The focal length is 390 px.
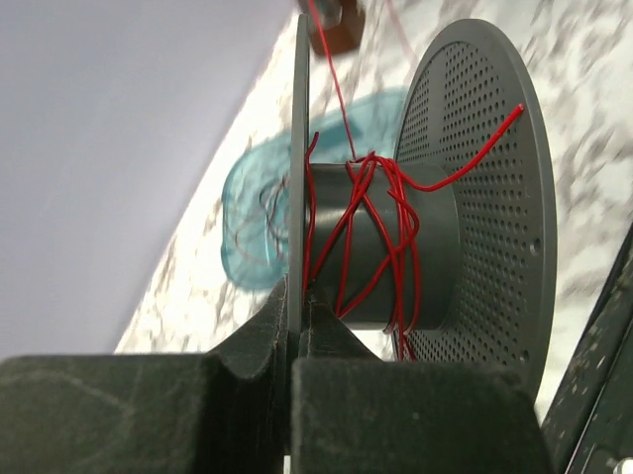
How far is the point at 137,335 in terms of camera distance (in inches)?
30.54

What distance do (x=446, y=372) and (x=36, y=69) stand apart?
71.2 cm

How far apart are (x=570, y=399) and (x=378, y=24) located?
2.184 ft

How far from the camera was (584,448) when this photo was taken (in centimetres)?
40.5

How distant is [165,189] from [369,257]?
712mm

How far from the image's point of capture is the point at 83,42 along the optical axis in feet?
1.92

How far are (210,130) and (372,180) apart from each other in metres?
0.72

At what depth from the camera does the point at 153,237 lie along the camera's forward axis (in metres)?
0.79

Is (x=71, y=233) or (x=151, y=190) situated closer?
(x=71, y=233)

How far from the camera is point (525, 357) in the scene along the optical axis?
0.11 metres

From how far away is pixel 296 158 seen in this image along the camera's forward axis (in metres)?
0.10

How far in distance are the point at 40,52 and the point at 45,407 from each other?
2.283ft

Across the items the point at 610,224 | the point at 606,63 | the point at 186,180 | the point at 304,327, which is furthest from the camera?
the point at 186,180

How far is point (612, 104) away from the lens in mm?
487

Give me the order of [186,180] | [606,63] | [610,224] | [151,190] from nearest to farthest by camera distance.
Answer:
[610,224], [606,63], [151,190], [186,180]

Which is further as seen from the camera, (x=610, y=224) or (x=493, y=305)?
(x=610, y=224)

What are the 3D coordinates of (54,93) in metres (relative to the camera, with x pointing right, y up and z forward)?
(-0.393, 0.216, 0.581)

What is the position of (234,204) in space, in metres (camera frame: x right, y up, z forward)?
(-0.139, 0.055, 0.656)

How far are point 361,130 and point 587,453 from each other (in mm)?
520

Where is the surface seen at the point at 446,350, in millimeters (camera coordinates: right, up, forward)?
(54, -48, 161)

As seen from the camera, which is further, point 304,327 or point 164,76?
point 164,76

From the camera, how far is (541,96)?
0.53 metres

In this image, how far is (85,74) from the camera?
60.3 centimetres
